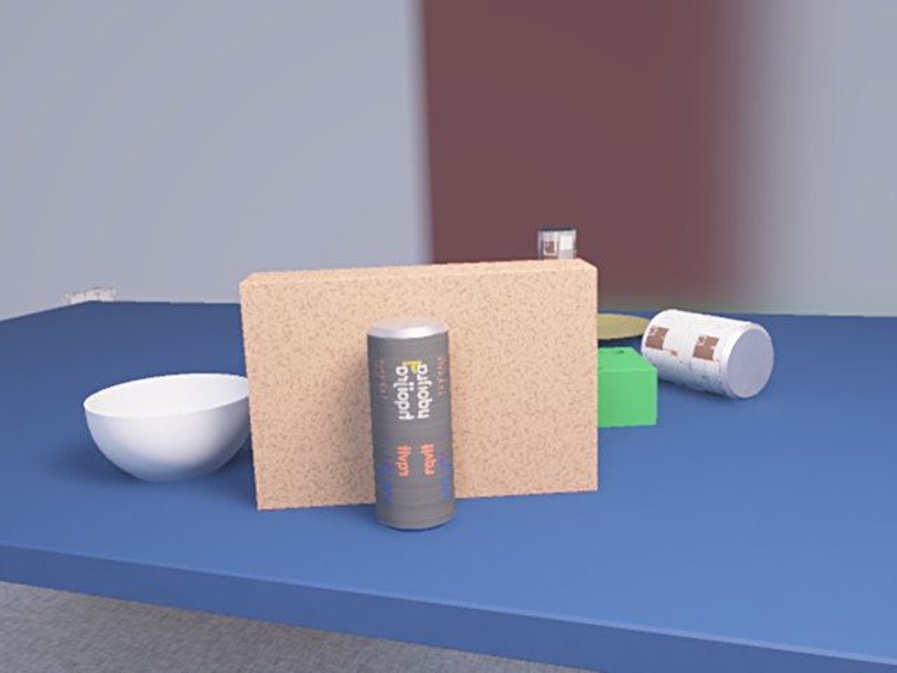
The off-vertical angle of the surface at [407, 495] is 0 deg.
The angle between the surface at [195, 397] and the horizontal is 78 deg.
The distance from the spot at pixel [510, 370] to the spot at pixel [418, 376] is 3.4 inches.
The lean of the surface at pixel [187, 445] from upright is 17 deg.
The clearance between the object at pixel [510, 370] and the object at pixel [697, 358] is 8.3 inches.
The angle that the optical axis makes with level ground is 11 deg.
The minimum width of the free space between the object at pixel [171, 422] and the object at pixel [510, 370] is 1.1 inches.
